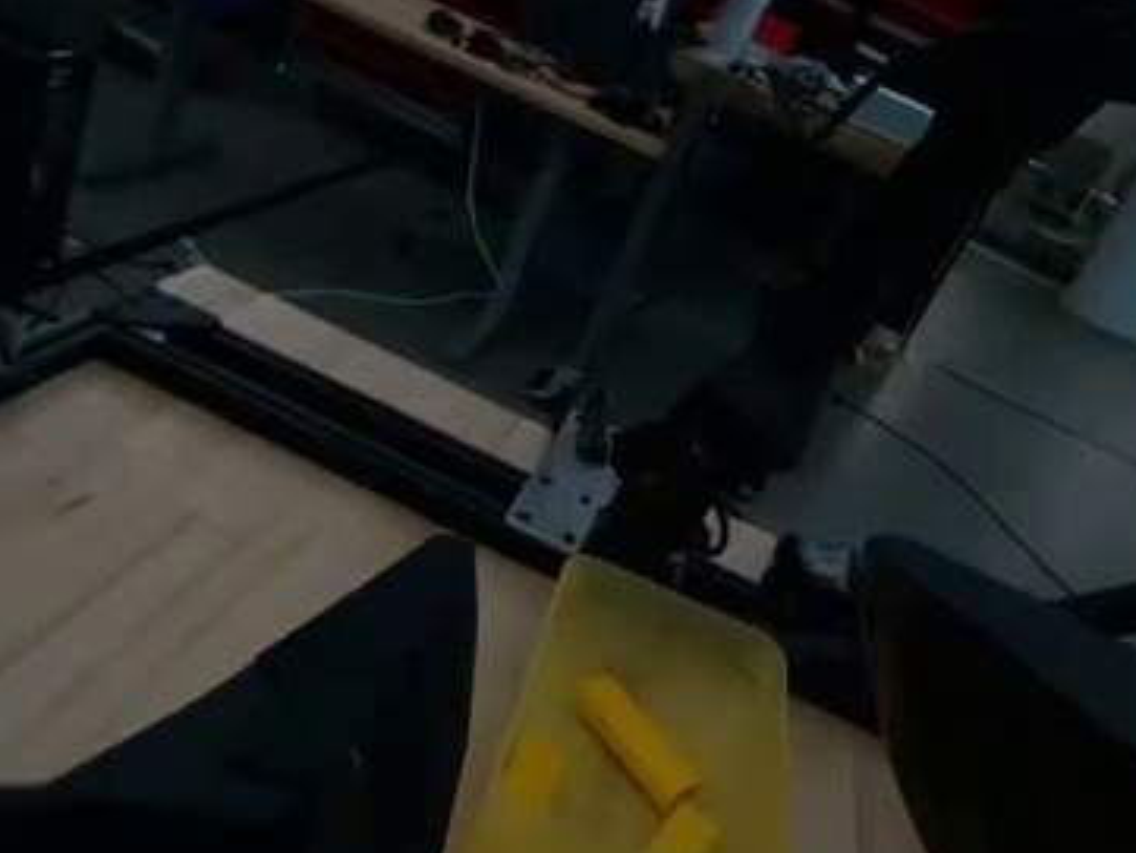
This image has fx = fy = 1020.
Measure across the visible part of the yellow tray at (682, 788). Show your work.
True size: about 13.5 cm
Edges: (509, 729), (788, 825)
Apparent size = sqrt((788 - 509)^2 + (825 - 729)^2) = 295 px
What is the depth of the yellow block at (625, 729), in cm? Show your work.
True size: about 7.9 cm
Edges: (583, 681), (684, 798)
Apparent size = sqrt((684 - 583)^2 + (798 - 681)^2) = 155 px
Distance from the camera = focal length * true size / apparent size = 1020 * 7.9 / 155 = 52.0 cm
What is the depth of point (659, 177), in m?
2.509
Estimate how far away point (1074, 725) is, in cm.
6.8
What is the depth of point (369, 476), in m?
0.639
